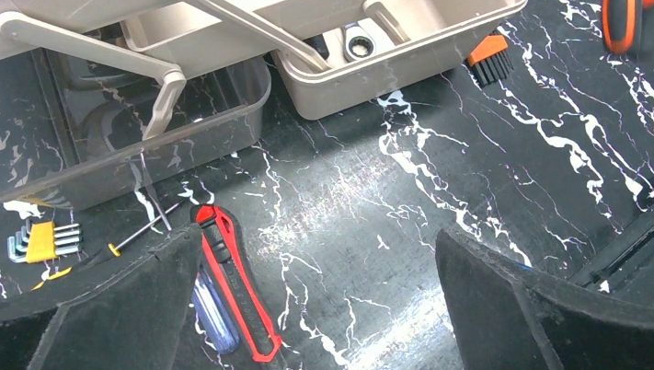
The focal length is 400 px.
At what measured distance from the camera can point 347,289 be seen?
356 millimetres

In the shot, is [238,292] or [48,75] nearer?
[238,292]

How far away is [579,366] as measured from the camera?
0.067 m

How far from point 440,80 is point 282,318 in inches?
11.31

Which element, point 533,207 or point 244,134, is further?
point 533,207

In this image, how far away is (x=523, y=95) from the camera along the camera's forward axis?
42.5 cm

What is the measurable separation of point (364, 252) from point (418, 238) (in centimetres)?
5.3

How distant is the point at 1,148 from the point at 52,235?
0.104 metres

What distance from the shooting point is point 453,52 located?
0.357m

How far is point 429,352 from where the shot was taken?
13.62 inches

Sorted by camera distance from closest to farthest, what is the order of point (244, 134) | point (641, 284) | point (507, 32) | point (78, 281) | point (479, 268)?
point (78, 281) < point (479, 268) < point (244, 134) < point (641, 284) < point (507, 32)

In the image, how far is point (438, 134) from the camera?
0.404 m

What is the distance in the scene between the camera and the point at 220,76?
0.400m

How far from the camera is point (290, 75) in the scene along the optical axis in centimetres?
29.0

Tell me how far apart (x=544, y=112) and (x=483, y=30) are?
0.464 ft

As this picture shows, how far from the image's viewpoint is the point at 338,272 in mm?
359

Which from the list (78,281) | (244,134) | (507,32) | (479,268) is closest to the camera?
(78,281)

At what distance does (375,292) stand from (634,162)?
1.005 ft

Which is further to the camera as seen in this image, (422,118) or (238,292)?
(422,118)

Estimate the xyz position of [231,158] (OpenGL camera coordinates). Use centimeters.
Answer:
(-9.2, 2.5, -38.1)

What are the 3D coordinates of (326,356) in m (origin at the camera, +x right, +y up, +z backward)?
(-0.001, -0.147, -0.339)

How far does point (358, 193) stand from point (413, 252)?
75 millimetres

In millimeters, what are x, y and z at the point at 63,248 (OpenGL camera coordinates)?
(-231, -56, -342)
